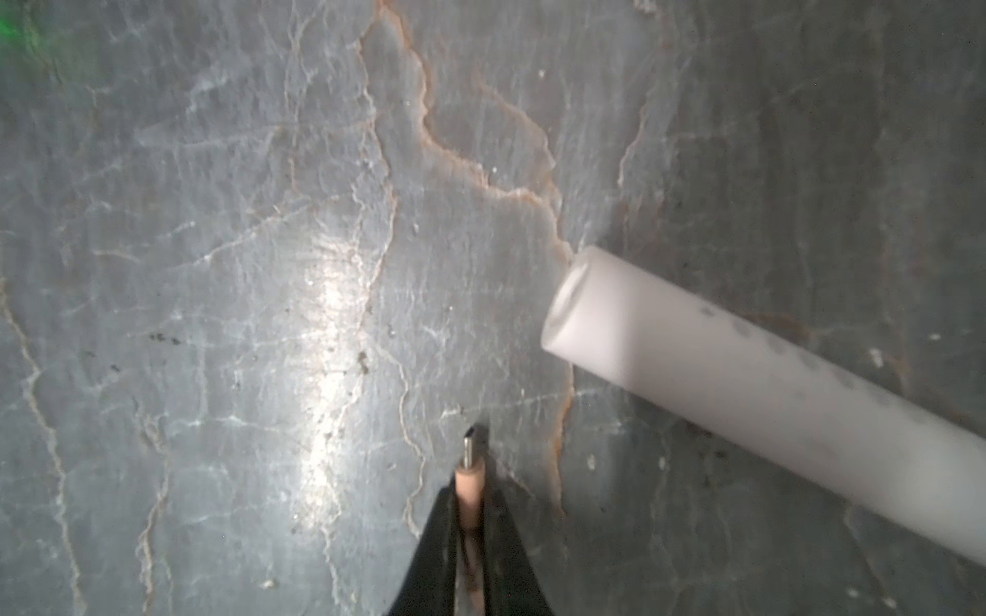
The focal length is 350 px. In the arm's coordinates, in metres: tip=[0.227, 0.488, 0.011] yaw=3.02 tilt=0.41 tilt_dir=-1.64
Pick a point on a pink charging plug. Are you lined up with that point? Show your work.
Pink charging plug: at (468, 478)
Where the gripper would land: (477, 505)
Gap right in the picture ≈ -0.003 m
Gap up in the picture ≈ 0.013 m
Picture right, in the arm's axes = (cos(yaw), sin(yaw)) = (cos(3.02), sin(3.02)) = (-0.993, 0.121)
Picture up, in the arm's axes = (-sin(yaw), cos(yaw)) = (-0.121, -0.993)
Move = gap right × picture right + gap up × picture up = -0.003 × (-0.993, 0.121) + 0.013 × (-0.121, -0.993) = (0.001, -0.013) m
Goal = tip + move = (0.227, 0.488) + (0.001, -0.013) = (0.228, 0.475) m
Distance to move = √(0.001² + (-0.013)²) = 0.013 m
Lined up (within 0.02 m)? 0.013 < 0.02, so yes
